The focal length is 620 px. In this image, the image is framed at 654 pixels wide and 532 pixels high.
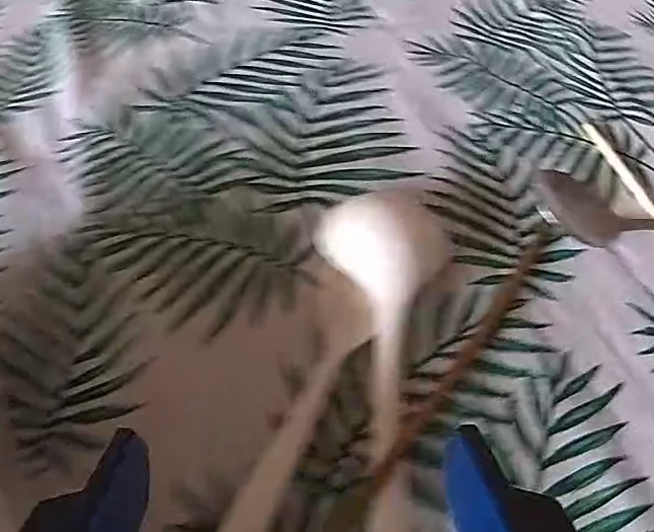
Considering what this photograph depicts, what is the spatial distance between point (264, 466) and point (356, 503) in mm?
33

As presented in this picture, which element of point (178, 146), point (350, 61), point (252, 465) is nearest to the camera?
point (252, 465)

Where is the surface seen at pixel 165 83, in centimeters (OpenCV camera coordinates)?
(-9.0, -10.3, 33.3)

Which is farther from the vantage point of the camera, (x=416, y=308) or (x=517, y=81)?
(x=517, y=81)

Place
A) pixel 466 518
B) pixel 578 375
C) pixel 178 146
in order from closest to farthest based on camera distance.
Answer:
pixel 466 518 < pixel 578 375 < pixel 178 146

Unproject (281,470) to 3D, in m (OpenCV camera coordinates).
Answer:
(-0.015, 0.068, 0.200)

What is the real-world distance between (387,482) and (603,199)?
0.18 metres

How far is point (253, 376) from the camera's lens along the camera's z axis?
0.23 meters

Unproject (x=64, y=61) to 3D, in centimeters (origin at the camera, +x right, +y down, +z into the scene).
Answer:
(-16.1, -12.8, 34.6)

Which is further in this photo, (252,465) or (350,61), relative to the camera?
(350,61)

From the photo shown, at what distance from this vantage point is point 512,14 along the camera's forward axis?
40.1 centimetres

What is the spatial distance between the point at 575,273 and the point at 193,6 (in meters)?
0.29

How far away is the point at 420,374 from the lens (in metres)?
0.23

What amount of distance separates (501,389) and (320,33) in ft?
0.81

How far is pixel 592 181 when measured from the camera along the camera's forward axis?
29.9cm

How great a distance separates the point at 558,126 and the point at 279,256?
7.05 inches

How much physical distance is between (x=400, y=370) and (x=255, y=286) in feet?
0.22

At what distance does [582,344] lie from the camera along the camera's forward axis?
0.24 meters

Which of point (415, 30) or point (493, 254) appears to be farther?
point (415, 30)

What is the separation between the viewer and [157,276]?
9.91 inches

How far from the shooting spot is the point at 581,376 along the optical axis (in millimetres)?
231

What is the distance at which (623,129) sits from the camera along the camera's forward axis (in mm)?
329

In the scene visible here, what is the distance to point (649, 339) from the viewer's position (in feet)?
0.80
